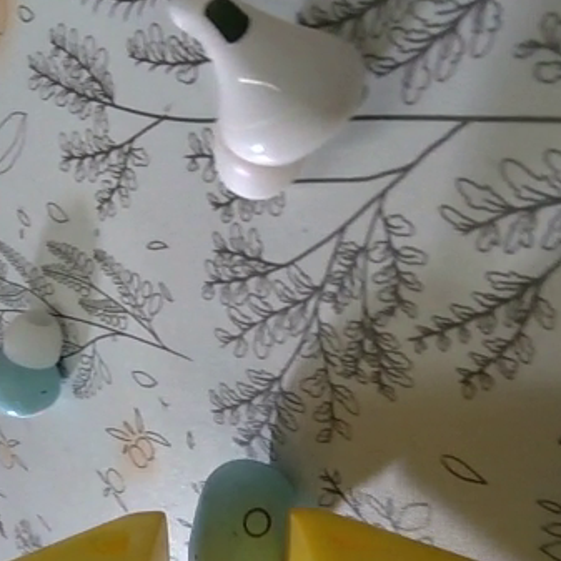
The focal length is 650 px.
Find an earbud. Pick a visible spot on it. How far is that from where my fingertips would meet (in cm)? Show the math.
Where the fingertips would meet: at (227, 541), depth ≈ 9.3 cm
Earbud: at (290, 79), depth ≈ 6.9 cm
Forward = object depth - fingertip depth = 6.9 - 9.3 = -2.4 cm
Right of the fingertips ≈ 0.6 cm
Down from the fingertips ≈ -5.9 cm
Total distance = √(forward² + right² + down²) = √((-2.4)² + 0.6² + (-5.9)²) = 6.4 cm
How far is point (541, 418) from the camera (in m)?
0.072
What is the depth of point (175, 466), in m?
0.123
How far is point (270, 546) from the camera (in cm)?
9.8
